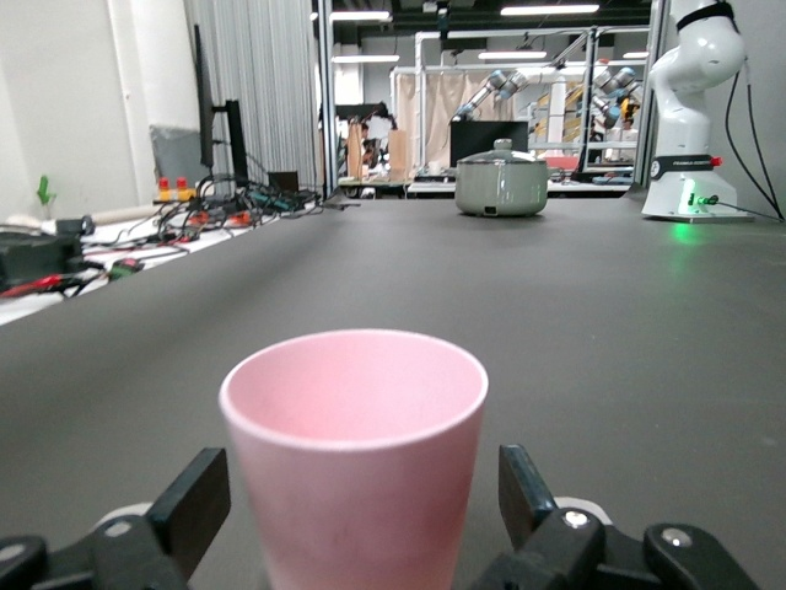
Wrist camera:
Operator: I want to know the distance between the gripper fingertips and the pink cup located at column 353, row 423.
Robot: 2.3 cm.
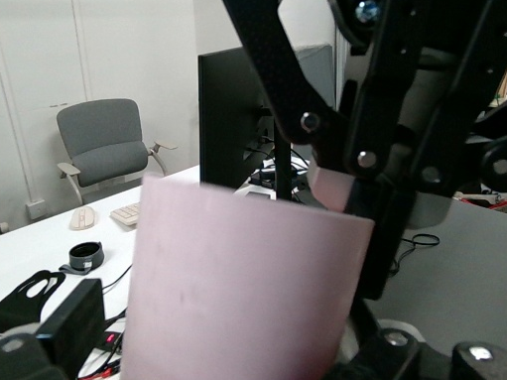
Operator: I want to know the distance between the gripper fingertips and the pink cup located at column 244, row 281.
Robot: 7.7 cm.
